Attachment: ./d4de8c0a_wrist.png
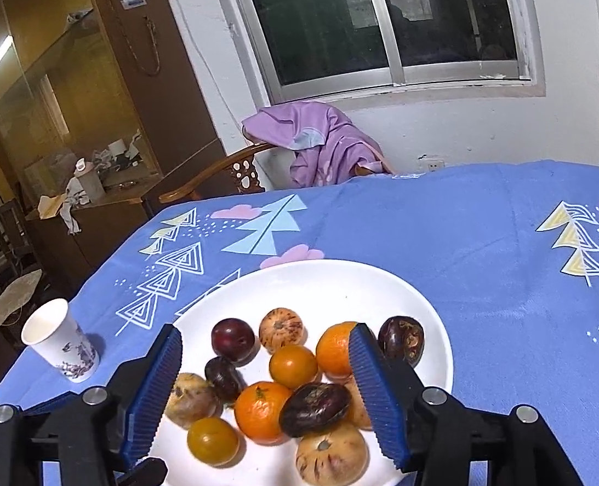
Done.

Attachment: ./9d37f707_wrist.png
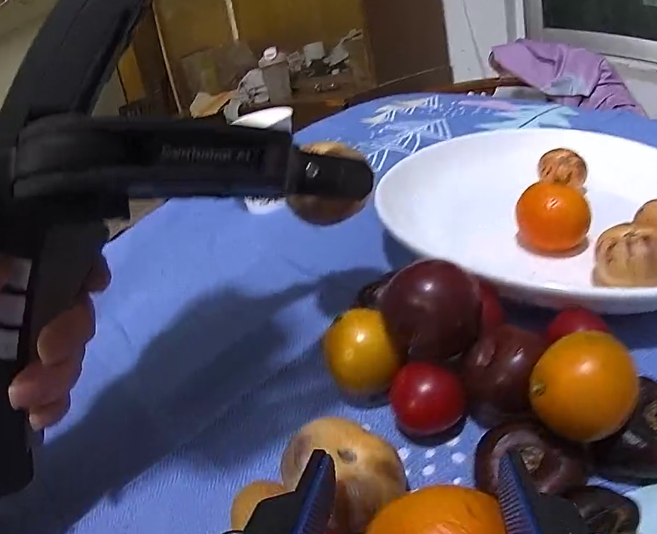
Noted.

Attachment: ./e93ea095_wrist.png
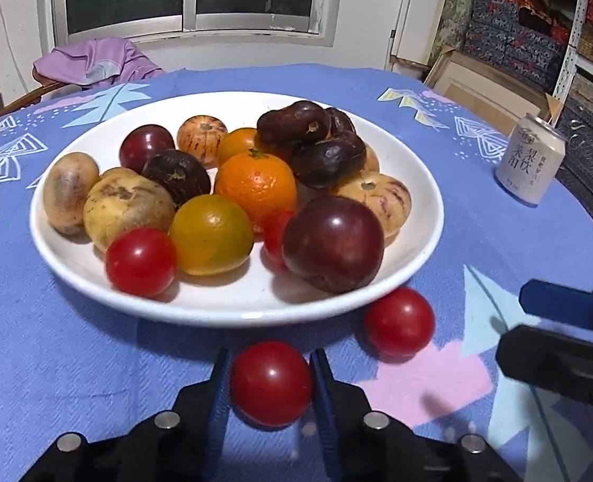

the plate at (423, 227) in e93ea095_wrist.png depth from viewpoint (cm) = 16.8
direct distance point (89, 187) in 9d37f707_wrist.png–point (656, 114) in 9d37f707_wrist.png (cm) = 142.0
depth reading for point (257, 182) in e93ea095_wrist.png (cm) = 15.9
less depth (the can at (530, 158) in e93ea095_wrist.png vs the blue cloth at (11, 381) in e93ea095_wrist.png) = blue cloth
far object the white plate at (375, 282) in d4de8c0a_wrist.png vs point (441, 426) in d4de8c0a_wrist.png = white plate at (375, 282) in d4de8c0a_wrist.png
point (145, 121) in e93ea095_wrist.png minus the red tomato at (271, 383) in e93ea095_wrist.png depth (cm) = 14.6
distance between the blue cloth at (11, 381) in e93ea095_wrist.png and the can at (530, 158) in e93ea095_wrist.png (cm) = 44.1
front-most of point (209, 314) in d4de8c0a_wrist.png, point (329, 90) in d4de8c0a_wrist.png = point (209, 314) in d4de8c0a_wrist.png
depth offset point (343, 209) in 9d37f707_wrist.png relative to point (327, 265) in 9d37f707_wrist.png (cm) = -9.9
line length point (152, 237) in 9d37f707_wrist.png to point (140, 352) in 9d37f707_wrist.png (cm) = 18.0
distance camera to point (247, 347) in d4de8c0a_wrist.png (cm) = 28.2
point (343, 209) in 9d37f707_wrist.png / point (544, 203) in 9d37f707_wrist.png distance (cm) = 11.7
